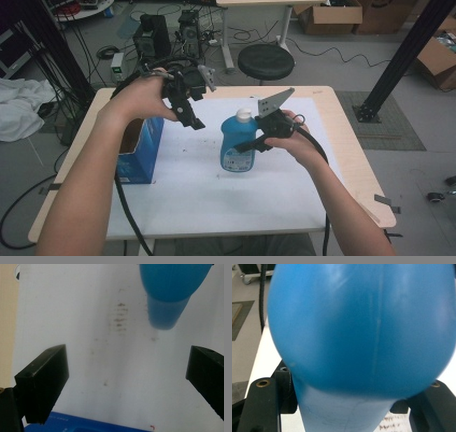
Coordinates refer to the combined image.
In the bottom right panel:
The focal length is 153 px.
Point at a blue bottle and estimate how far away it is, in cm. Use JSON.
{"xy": [364, 327], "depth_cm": 4.3}
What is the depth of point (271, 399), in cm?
6.3
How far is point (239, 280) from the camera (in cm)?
202.9
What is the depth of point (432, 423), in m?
0.057
